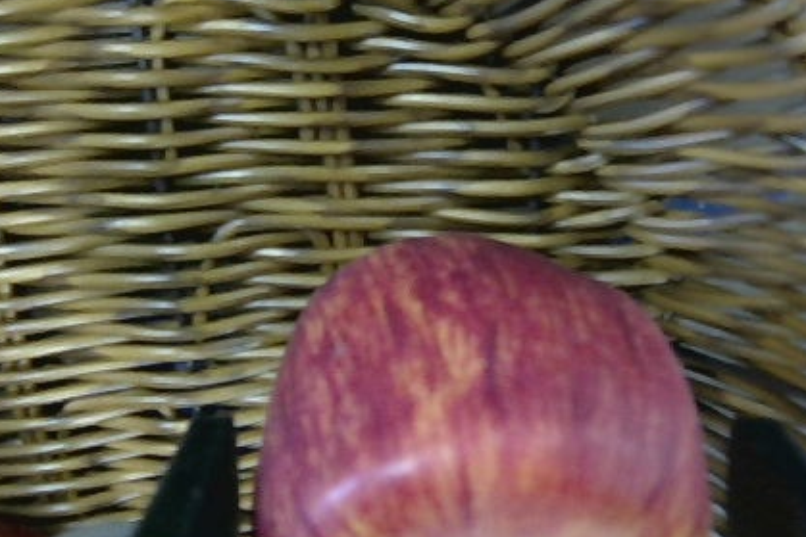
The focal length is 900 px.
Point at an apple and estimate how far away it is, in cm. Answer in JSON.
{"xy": [483, 435], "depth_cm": 11.8}
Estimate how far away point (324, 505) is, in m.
0.120
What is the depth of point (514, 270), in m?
0.141
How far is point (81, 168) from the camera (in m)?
0.171
